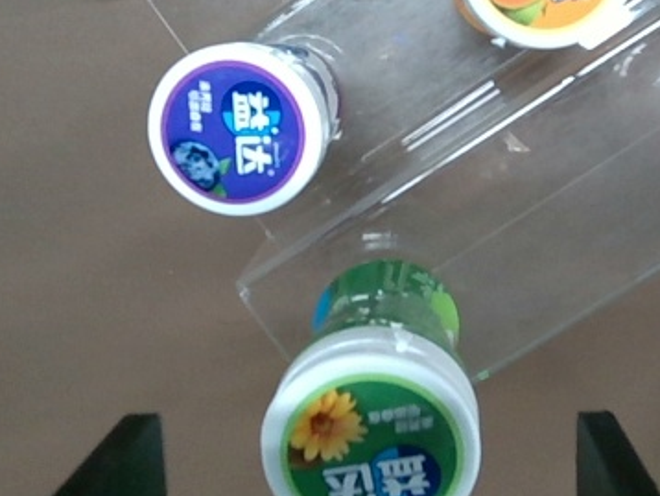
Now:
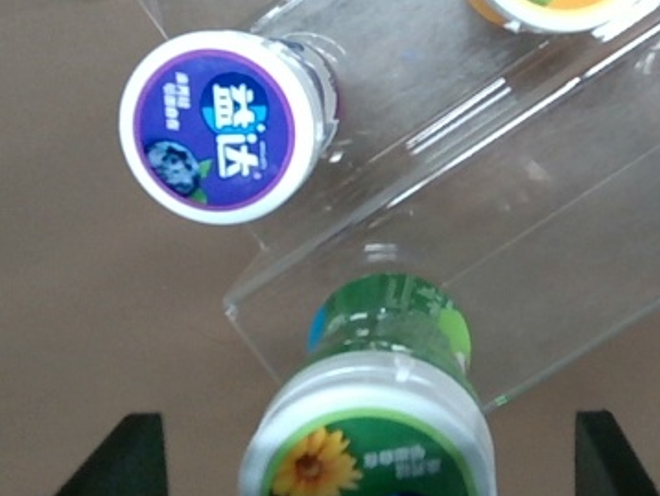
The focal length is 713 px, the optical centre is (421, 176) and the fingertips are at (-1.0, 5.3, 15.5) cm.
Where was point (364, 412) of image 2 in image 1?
[368, 377]
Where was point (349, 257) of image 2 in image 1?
[350, 245]
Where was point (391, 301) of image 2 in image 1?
[389, 284]
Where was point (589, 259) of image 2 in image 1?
[565, 247]
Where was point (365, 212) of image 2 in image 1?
[365, 205]
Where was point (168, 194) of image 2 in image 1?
[191, 189]
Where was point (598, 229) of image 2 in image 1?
[573, 221]
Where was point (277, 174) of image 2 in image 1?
[289, 171]
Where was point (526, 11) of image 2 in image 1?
[510, 30]
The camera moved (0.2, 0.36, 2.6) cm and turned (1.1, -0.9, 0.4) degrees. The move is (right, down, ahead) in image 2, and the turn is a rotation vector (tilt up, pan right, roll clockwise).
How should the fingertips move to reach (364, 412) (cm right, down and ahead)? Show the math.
In image 1: (368, 377)
Lens distortion: small
Corrected for the turn = (368, 377) rotated by (-1.1, 0.9, -0.4) degrees = (380, 392)
Shift in y = 392 − 412 = -20 px
Pixels from centre = 392 − 176 = 216 px
Depth = (focal length × move down − pixels from centre × move ahead) / shift = (713 × 0.36 − 216 × 2.6) / (-20) = (256.68 − 561.6) / (-20) = -304.92 / (-20) = 15.2 cm
Right of the camera = (x − centre x) × depth / focal length = (364 − 421) × 15.2 / 713 = -1.2 cm
Down from the camera = (y − centre y) × depth / focal length = (412 − 176) × 15.2 / 713 = 5.0 cm
Offset = (right, down, depth) − fingertips = (-1.2, 5.0, 15.2) − (-1.0, 5.3, 15.5) = (-0.2, -0.3, -0.3) cm
Would closing now pinch that exact spot? yes
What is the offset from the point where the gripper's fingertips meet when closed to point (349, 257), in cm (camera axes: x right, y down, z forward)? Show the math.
In image 1: (350, 245)
Lens distortion: small
Corrected for the turn = (350, 245) rotated by (-1.1, 0.9, -0.4) degrees = (362, 259)
Shift in x = 362 − 349 = 13 px
Pixels from centre = 362 − 421 = -59 px
Depth = (focal length × move right − pixels from centre × move ahead) / shift = (713 × 0.2 − (-59) × 2.6) / 13 = (142.6 − (-153.4)) / 13 = 296 / 13 = 22.8 cm
Right of the camera = (x − centre x) × depth / focal length = (349 − 421) × 22.8 / 713 = -2.3 cm
Down from the camera = (y − centre y) × depth / focal length = (257 − 176) × 22.8 / 713 = 2.6 cm
Offset = (right, down, depth) − fingertips = (-2.3, 2.6, 22.8) − (-1.0, 5.3, 15.5) = (-1.3, -2.7, 7.3) cm
Would closing now pinch that exact spot? no
